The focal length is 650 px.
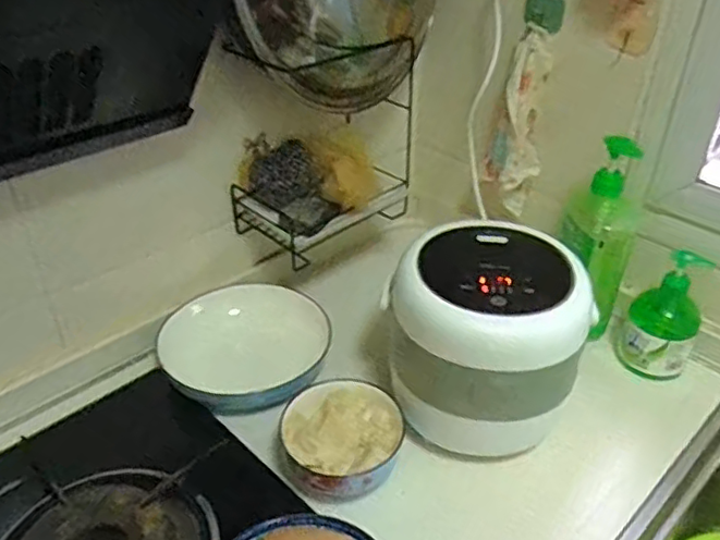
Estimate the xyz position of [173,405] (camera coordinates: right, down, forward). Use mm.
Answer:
(-231, 168, 818)

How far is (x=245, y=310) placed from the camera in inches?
33.04

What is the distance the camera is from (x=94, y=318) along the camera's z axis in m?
0.77

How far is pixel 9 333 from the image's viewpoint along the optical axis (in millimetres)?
708

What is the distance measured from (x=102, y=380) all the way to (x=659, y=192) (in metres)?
0.71

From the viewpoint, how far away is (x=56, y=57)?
1.680 ft

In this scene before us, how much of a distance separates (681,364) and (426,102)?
555 millimetres

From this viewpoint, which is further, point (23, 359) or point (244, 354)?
point (244, 354)

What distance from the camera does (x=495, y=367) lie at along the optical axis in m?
0.59

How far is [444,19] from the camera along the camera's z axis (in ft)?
3.27

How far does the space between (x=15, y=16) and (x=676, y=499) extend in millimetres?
738

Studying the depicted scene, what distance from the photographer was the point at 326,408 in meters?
0.68

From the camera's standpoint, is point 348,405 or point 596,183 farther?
point 596,183

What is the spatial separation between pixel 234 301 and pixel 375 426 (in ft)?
0.87

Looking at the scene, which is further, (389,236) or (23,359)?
(389,236)

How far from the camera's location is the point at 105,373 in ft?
2.60

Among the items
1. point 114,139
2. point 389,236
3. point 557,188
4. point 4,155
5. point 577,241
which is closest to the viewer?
point 4,155

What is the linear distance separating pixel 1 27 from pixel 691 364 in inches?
31.93

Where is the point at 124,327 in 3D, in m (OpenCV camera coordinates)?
(-0.284, 0.069, 0.800)

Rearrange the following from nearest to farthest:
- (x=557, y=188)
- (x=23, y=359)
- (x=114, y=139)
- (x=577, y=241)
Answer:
(x=114, y=139)
(x=23, y=359)
(x=577, y=241)
(x=557, y=188)

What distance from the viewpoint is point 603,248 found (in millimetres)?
767

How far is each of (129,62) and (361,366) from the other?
458mm

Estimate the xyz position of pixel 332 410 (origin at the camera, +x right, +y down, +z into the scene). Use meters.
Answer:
(-0.028, 0.148, 0.683)
